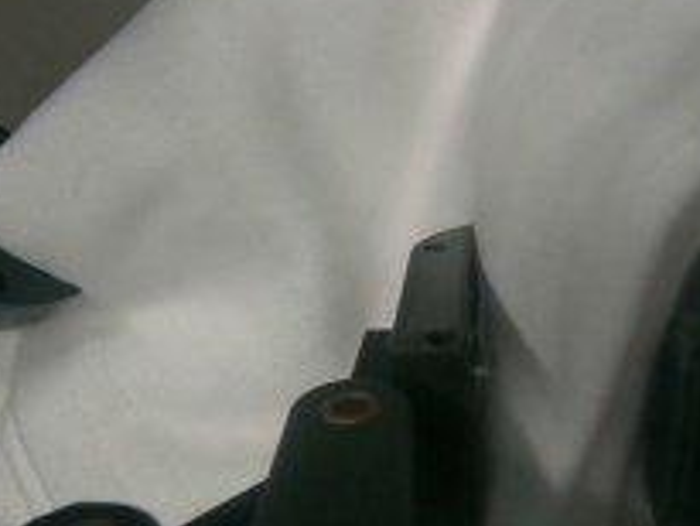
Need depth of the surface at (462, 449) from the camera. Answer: 7 centimeters
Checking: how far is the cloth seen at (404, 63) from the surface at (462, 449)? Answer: 5 centimeters
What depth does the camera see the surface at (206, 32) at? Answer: 11 centimeters
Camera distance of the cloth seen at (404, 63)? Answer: 10 centimeters
